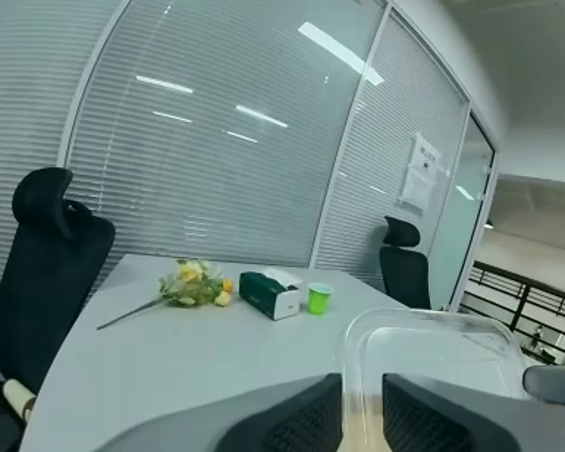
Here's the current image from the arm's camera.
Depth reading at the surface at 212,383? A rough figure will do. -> The camera is 12 inches from the surface at 212,383.
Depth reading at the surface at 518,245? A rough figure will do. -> The camera is 92 inches from the surface at 518,245.
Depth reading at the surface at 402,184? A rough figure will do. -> The camera is 50 inches from the surface at 402,184.
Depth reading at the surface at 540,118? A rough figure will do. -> The camera is 55 inches from the surface at 540,118.
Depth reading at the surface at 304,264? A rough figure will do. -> The camera is 43 inches from the surface at 304,264.
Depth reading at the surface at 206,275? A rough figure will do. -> The camera is 23 inches from the surface at 206,275.
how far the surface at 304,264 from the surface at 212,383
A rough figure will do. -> approx 33 inches
